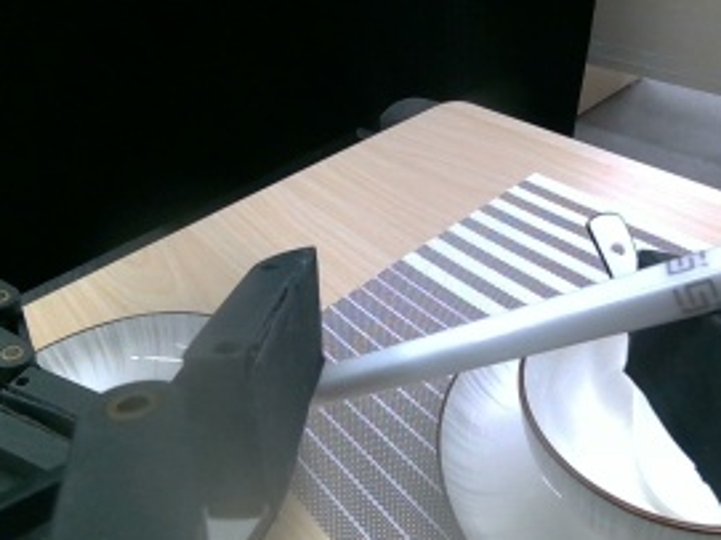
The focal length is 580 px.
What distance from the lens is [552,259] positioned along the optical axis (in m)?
0.38

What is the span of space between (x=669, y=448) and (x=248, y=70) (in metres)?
1.30

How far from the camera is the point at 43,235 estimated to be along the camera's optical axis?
4.067 feet

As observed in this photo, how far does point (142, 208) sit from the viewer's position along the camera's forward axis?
135.5 cm

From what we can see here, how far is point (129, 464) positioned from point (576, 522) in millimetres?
232

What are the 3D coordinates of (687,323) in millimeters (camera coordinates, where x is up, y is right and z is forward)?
(-8, 46, 76)

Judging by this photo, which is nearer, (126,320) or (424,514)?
(424,514)

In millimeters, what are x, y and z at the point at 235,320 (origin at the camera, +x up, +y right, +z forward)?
(-7, -16, 80)

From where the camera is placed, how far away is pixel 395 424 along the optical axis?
0.30 metres

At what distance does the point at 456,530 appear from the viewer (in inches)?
10.06

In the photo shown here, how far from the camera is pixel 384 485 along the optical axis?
0.915 feet

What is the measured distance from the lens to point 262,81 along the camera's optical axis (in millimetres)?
1389

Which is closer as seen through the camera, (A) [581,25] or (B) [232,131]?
(A) [581,25]

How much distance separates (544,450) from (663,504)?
2.69 inches

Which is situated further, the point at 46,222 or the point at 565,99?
the point at 565,99

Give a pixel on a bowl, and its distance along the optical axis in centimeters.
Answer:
[607, 466], 23.4 centimeters

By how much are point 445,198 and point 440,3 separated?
127.7 centimetres

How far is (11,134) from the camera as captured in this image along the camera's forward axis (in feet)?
3.68
